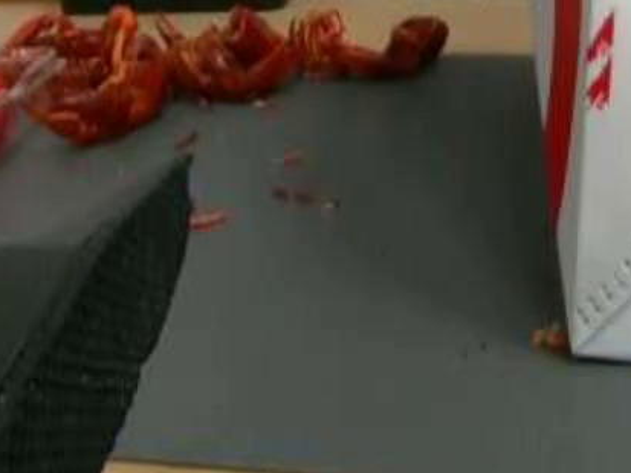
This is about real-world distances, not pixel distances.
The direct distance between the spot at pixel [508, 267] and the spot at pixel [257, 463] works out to 12.1 cm.
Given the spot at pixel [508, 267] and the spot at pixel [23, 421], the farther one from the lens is the spot at pixel [508, 267].
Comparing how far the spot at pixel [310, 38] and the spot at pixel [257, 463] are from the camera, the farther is the spot at pixel [310, 38].
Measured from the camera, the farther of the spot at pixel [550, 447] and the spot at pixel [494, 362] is the spot at pixel [494, 362].
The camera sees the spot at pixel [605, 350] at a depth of 22.4 cm.
